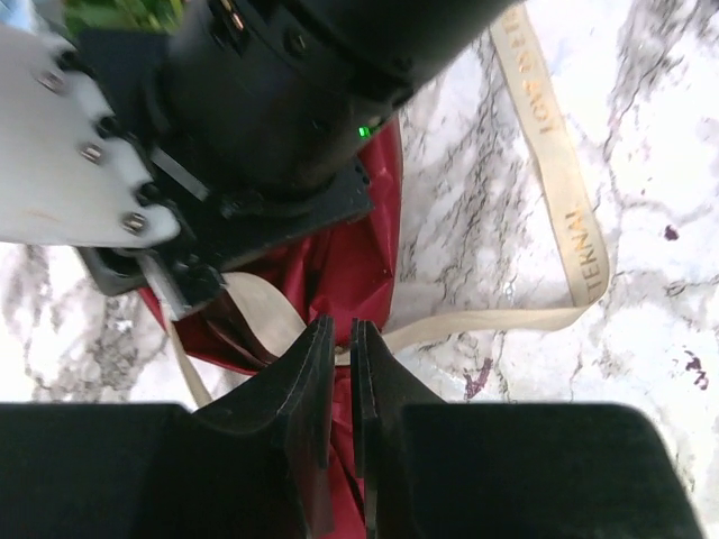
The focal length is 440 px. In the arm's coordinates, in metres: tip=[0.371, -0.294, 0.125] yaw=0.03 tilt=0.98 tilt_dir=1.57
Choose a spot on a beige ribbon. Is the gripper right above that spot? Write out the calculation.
Beige ribbon: pixel (273, 319)
Where the gripper would land: (342, 328)
Error right in the picture ~ -0.032 m
Error up in the picture ~ 0.004 m
Picture right, in the arm's axes = (cos(yaw), sin(yaw)) = (cos(0.03), sin(0.03)) = (1.000, 0.030)
Picture up, in the arm's axes = (-sin(yaw), cos(yaw)) = (-0.030, 1.000)
Move = error right * picture right + error up * picture up = -0.032 * (1.000, 0.030) + 0.004 * (-0.030, 1.000) = (-0.032, 0.003) m
Goal = tip + move = (0.371, -0.294) + (-0.032, 0.003) = (0.339, -0.291) m
Length of the move = sqrt((-0.032)**2 + 0.003**2) = 0.032 m
Lined up (within 0.02 m)? 0.032 >= 0.02, so no
